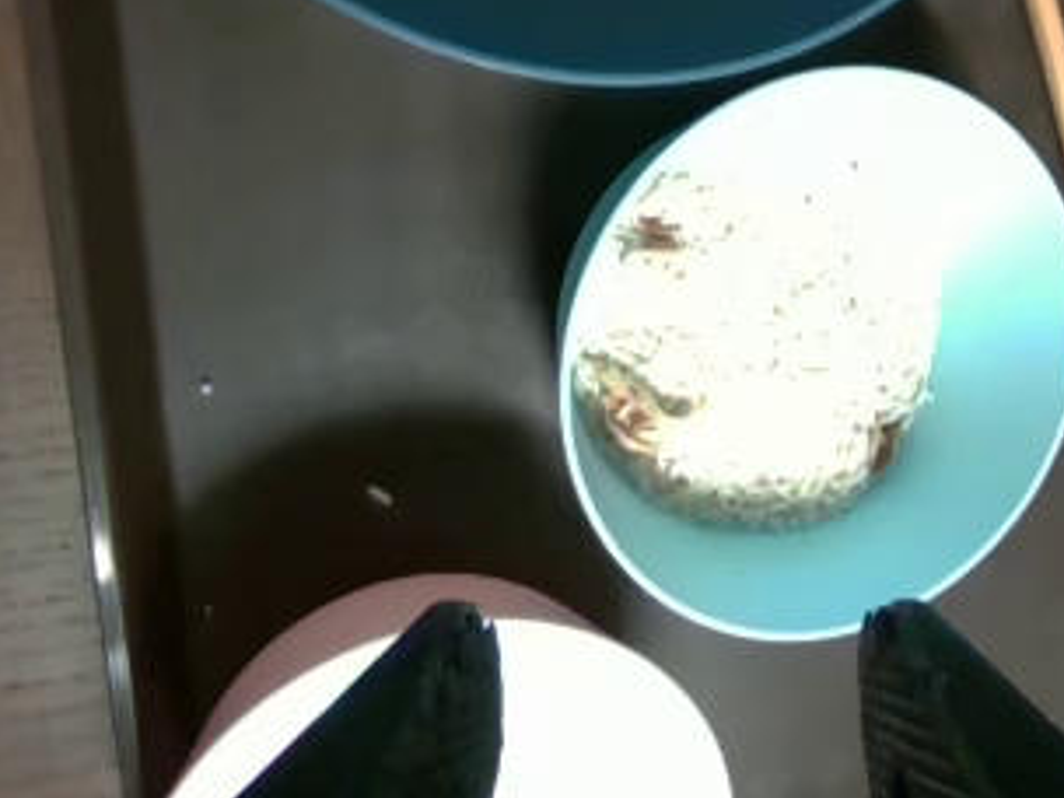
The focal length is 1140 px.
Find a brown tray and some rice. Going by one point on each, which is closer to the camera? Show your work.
Brown tray: at (323, 190), depth ~ 23.5 cm
Rice: at (768, 306), depth ~ 26.2 cm
Compare the depths: 23.5 < 26.2
Closer: brown tray
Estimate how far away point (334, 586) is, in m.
0.250
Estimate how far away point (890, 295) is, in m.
0.272
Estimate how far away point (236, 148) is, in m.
0.227
